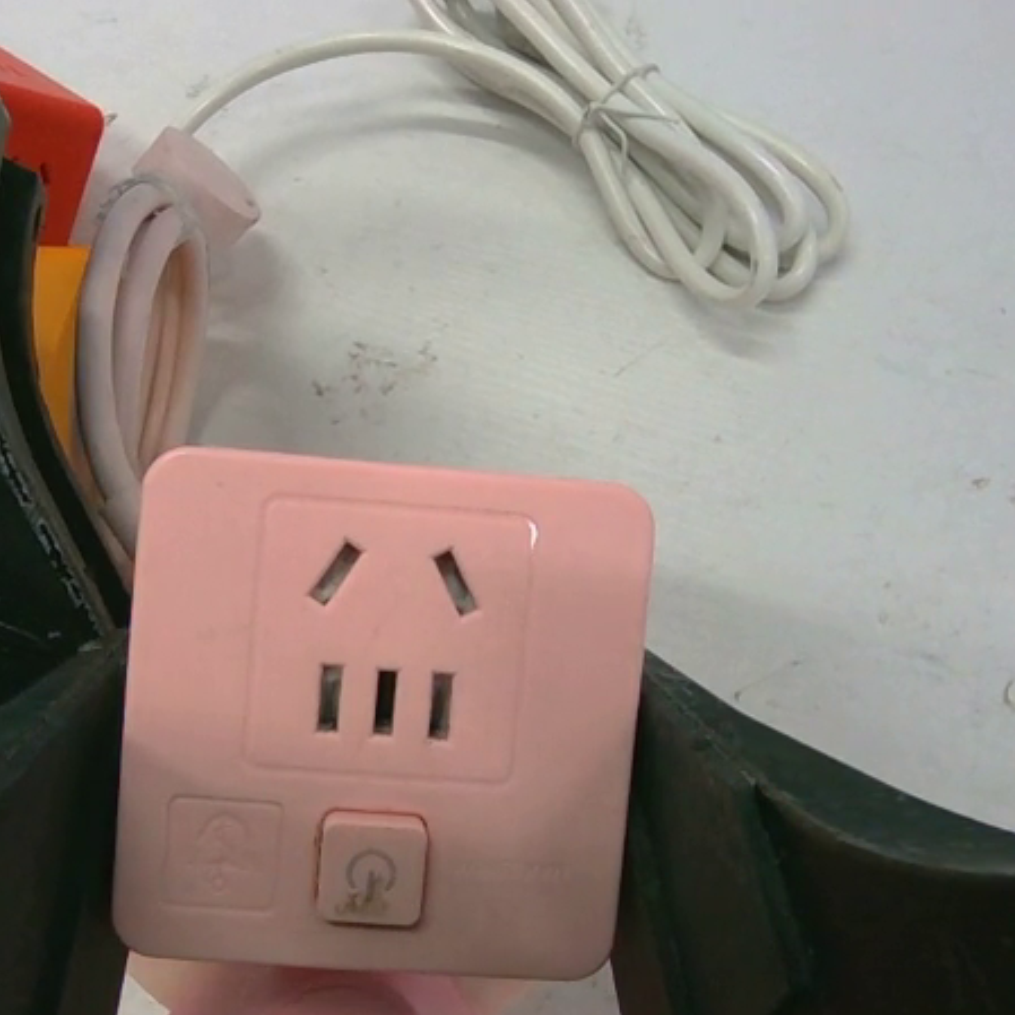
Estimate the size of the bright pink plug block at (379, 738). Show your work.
Physical span ≈ 5.4 cm
Endpoints: (360, 968), (402, 466)
Apparent span = sqrt((402 - 360)^2 + (968 - 466)^2) = 504 px
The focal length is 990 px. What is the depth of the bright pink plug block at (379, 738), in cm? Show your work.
Distance = focal length * physical span / apparent span = 990 * 5.4 / 504 = 10.6 cm
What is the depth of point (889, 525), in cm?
26.2
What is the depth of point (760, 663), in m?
0.251
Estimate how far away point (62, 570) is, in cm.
15.5
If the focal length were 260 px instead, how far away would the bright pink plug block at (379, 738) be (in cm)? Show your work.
Distance = focal length * physical span / apparent span = 260 * 5.4 / 504 = 2.8 cm
